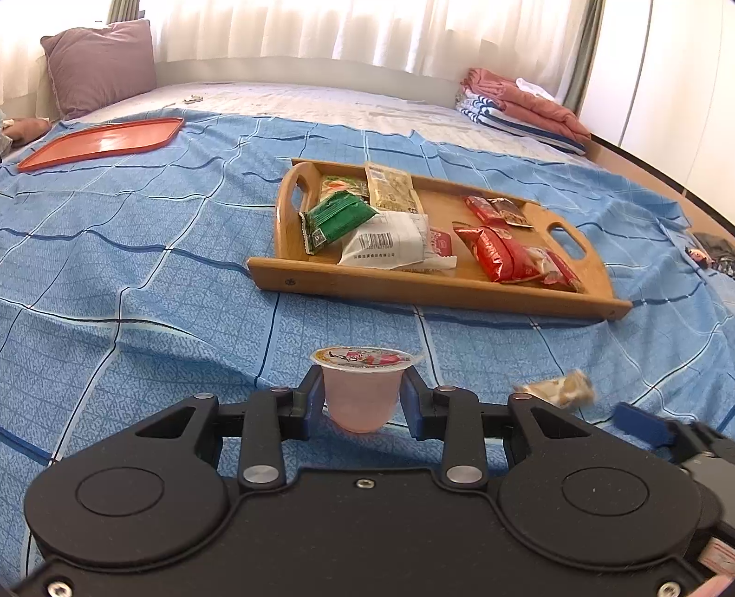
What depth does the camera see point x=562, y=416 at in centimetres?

8.2

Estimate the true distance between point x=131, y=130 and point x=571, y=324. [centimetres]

85.0

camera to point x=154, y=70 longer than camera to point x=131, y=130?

Yep.

